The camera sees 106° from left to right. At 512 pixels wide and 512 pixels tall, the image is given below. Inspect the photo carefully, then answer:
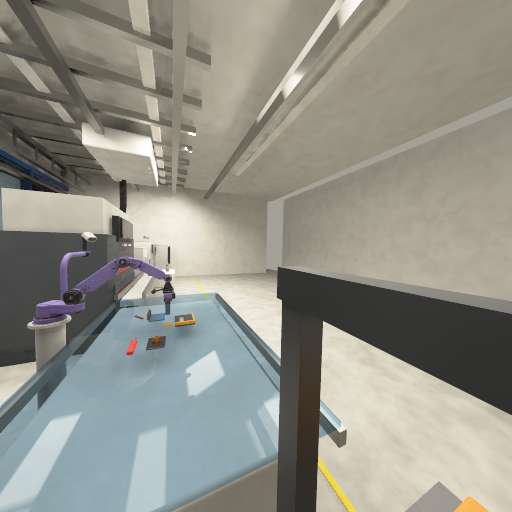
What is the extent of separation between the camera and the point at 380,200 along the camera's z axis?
6.24 metres

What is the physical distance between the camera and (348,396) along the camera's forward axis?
1.83 metres

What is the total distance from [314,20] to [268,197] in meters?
7.96

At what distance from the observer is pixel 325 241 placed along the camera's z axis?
8.47m

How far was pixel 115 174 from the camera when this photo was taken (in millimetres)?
5329

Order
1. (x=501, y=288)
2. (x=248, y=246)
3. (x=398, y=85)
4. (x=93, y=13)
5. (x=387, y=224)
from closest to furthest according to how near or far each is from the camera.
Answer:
(x=93, y=13) < (x=398, y=85) < (x=501, y=288) < (x=387, y=224) < (x=248, y=246)

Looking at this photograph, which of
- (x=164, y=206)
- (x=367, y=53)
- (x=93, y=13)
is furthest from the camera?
(x=164, y=206)

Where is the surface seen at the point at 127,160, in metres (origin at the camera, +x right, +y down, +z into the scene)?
(-2.974, -2.211, 4.425)

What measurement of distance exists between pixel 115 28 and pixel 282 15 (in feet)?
6.18

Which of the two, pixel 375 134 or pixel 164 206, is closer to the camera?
pixel 375 134

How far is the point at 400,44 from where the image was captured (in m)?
2.46

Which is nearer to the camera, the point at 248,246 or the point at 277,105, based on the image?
the point at 277,105

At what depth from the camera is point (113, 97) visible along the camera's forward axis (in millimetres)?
3446

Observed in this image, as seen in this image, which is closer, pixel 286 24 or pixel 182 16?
pixel 182 16

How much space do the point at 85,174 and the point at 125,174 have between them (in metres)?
2.77

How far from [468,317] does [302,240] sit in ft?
33.30

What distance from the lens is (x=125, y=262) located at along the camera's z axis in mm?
1122

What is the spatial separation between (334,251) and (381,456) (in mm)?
7291

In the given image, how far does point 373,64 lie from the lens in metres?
2.73

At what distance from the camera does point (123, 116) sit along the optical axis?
11.838 feet

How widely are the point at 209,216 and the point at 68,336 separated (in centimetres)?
737.7

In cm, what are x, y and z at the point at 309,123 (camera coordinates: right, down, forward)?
(113.6, -281.3, 405.8)

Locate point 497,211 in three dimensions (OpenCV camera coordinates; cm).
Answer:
(504.9, -93.0, 399.7)
